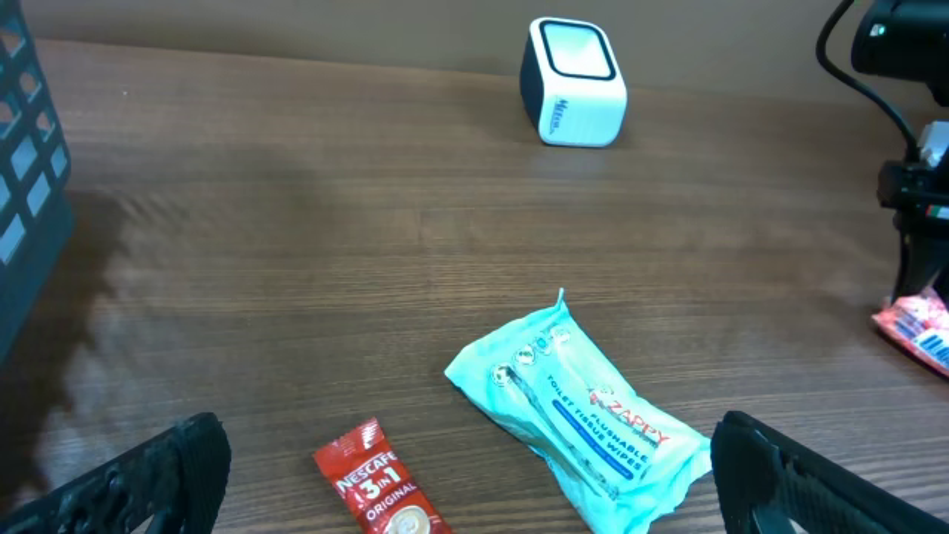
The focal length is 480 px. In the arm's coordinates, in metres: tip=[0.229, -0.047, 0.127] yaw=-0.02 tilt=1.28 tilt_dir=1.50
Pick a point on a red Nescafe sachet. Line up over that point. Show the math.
Red Nescafe sachet: at (371, 485)
Spot straight below the gripper: below the image
Error right in the image ≈ -0.025 m
Error up in the image ≈ 0.043 m
Image right, in the arm's axes = (cos(yaw), sin(yaw)) = (cos(-0.02), sin(-0.02)) = (1.000, -0.020)
Image up, in the arm's axes = (-sin(yaw), cos(yaw)) = (0.020, 1.000)
Move = error right × image right + error up × image up = -0.025 × (1.000, -0.020) + 0.043 × (0.020, 1.000) = (-0.024, 0.043) m
Target = tip + move = (0.229, -0.047) + (-0.024, 0.043) = (0.205, -0.004) m
Length of the move = √((-0.024)² + 0.043²) = 0.049 m
Lined up before moving (within 0.02 m)? 0.049 ≥ 0.02, so no
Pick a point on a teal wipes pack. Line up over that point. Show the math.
Teal wipes pack: at (577, 419)
Spot straight below the gripper: below the image
Error right in the image ≈ 0.071 m
Error up in the image ≈ 0.077 m
Image right, in the arm's axes = (cos(yaw), sin(yaw)) = (cos(-0.02), sin(-0.02)) = (1.000, -0.020)
Image up, in the arm's axes = (-sin(yaw), cos(yaw)) = (0.020, 1.000)
Move = error right × image right + error up × image up = 0.071 × (1.000, -0.020) + 0.077 × (0.020, 1.000) = (0.073, 0.076) m
Target = tip + move = (0.229, -0.047) + (0.073, 0.076) = (0.302, 0.029) m
Length of the move = √(0.073² + 0.076²) = 0.105 m
Lined up before moving (within 0.02 m)? 0.105 ≥ 0.02, so no
